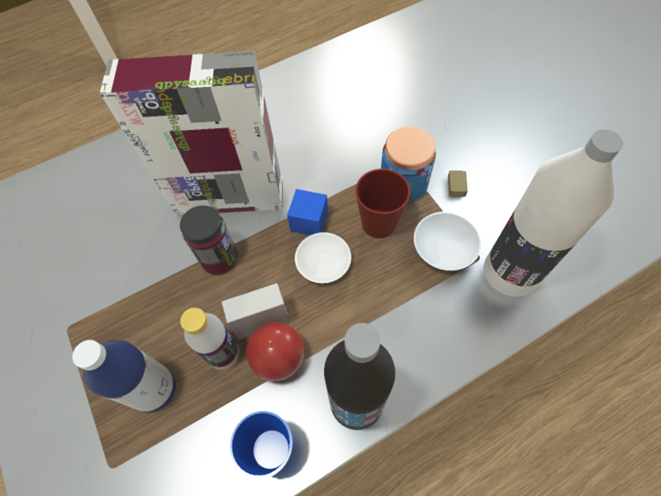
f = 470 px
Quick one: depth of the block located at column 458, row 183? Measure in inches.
approx. 31.6 inches
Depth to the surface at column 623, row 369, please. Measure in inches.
approx. 60.0 inches
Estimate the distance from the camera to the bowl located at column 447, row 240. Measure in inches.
approx. 30.2 inches
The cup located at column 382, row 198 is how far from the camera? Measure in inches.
approx. 30.6 inches
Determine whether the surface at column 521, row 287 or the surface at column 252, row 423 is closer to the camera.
the surface at column 252, row 423
